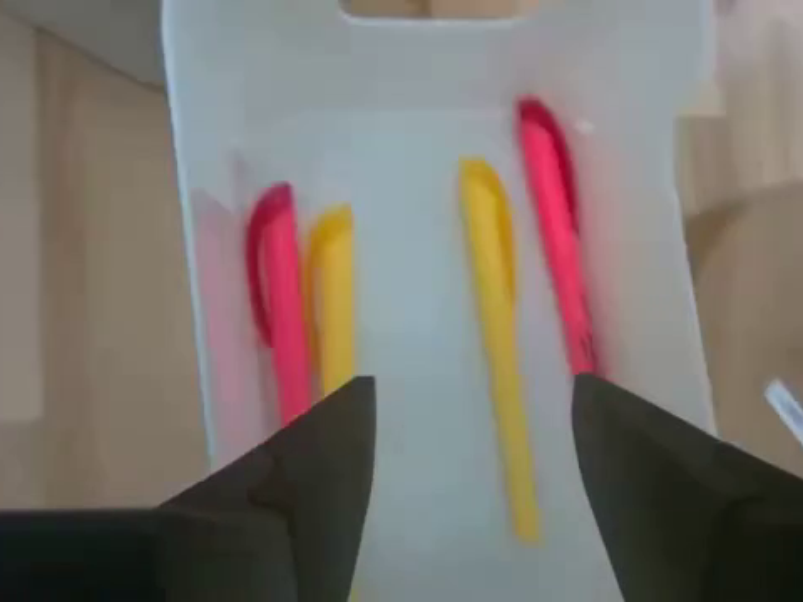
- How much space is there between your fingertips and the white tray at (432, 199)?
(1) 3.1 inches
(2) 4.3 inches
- (2) 4.3 inches
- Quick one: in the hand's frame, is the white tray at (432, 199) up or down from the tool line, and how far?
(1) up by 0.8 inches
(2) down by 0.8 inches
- (1) up by 0.8 inches
